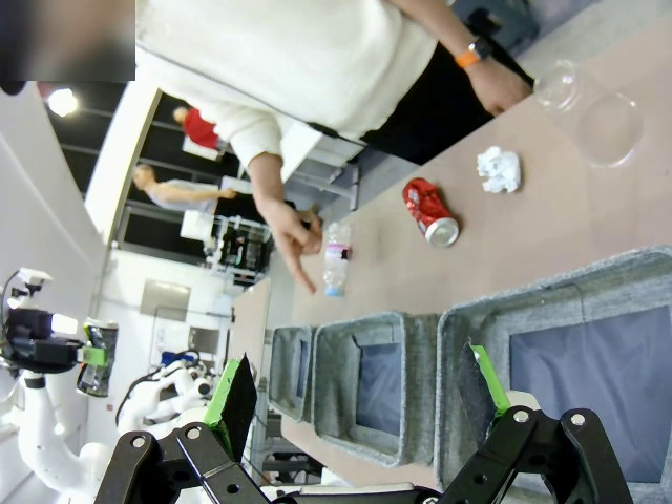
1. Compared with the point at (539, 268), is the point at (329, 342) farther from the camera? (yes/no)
yes
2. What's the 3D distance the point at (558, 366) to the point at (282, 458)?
211.3 cm
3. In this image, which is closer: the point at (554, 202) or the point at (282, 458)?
the point at (554, 202)
